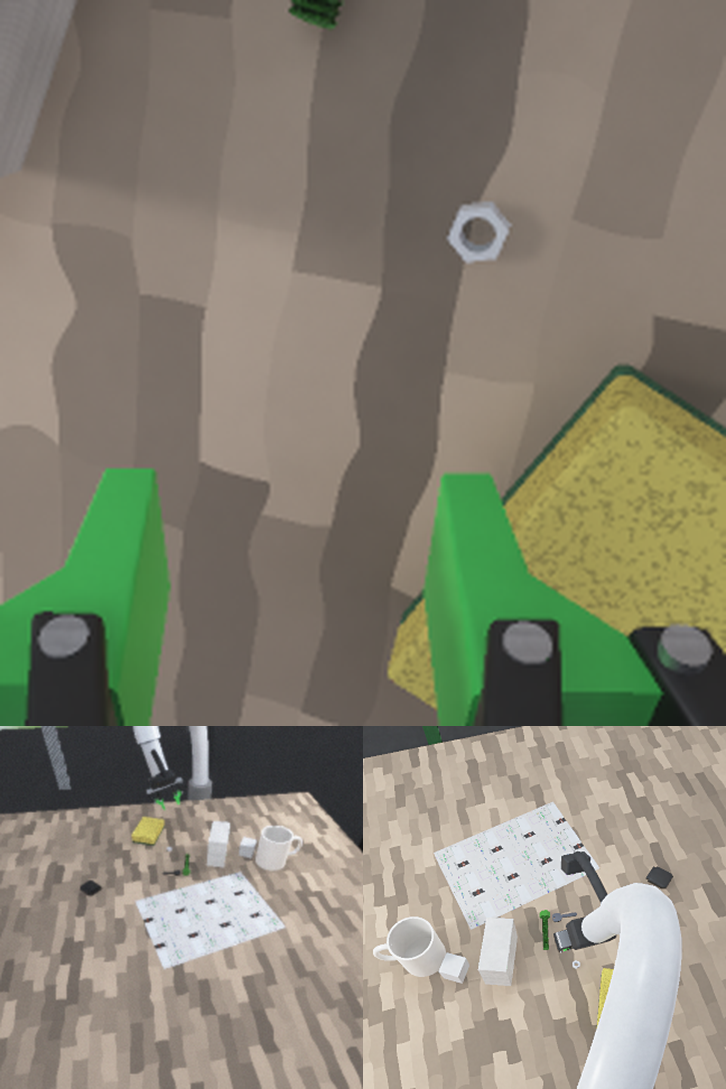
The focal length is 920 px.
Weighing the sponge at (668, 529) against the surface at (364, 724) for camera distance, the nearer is the sponge at (668, 529).
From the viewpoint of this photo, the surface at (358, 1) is 22.0 centimeters away.
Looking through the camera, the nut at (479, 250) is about 23.3 centimeters away.
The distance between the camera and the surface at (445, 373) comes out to 25.2 centimeters.
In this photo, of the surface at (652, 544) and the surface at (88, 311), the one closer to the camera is the surface at (652, 544).
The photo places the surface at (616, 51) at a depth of 21.4 centimeters.
